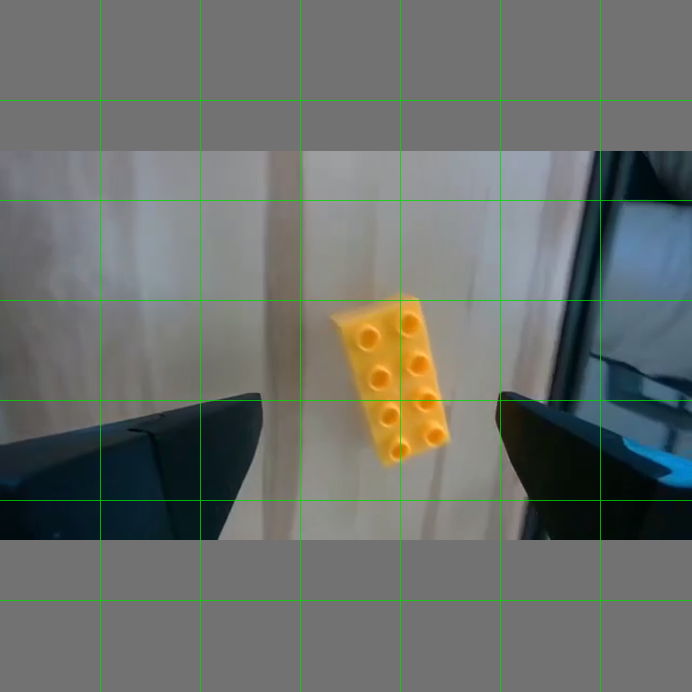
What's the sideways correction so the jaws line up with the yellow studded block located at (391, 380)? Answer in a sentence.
Relative to the jaws, the side-to-side position of the yellow studded block located at (391, 380) is 0.6 centimetres to the right.
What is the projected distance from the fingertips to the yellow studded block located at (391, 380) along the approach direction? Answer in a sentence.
For the fingertips to be even with the yellow studded block located at (391, 380), the arm must advance 2.3 centimetres.
